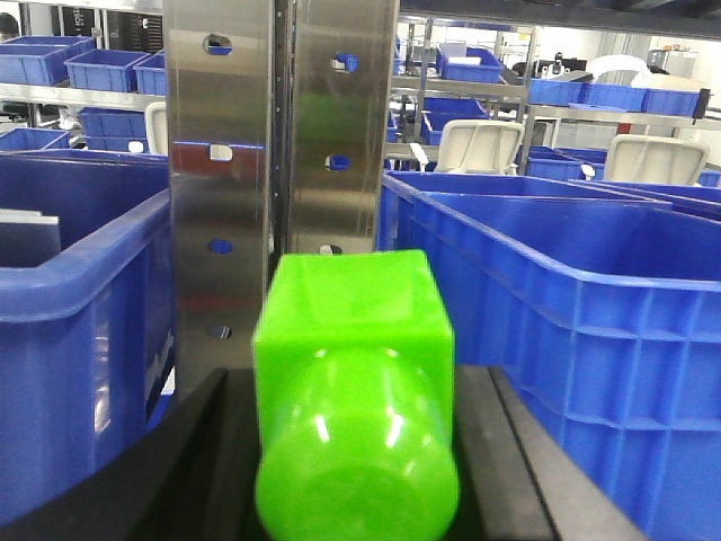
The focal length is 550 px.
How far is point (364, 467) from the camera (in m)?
0.076
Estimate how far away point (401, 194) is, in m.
0.663
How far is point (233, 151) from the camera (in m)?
0.270
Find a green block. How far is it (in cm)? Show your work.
Position in the image: (354, 335)
Edges: (257, 396), (452, 395)
Span in the image = sqrt((452 - 257)**2 + (396 - 395)**2) = 195 px
Physical span ~ 3.1 cm
Depth = focal length * physical span / span in the image = 550 * 3.1 / 195 = 8.7 cm
